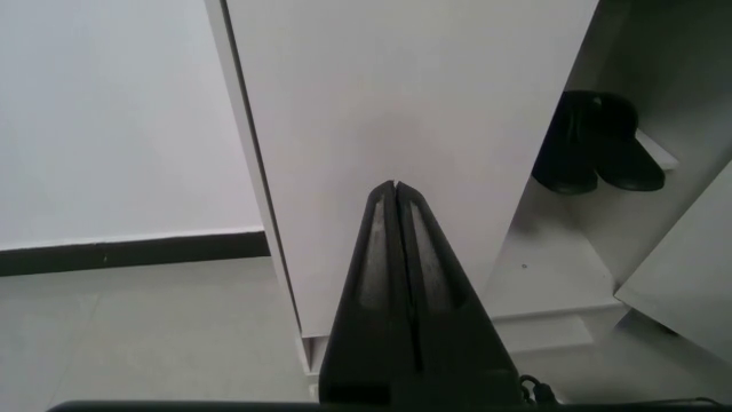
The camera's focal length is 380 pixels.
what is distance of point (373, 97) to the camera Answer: 28.0 centimeters
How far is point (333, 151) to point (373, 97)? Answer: 5.6 centimeters
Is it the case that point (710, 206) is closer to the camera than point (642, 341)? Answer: Yep
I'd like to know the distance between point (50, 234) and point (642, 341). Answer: 116.1 centimeters
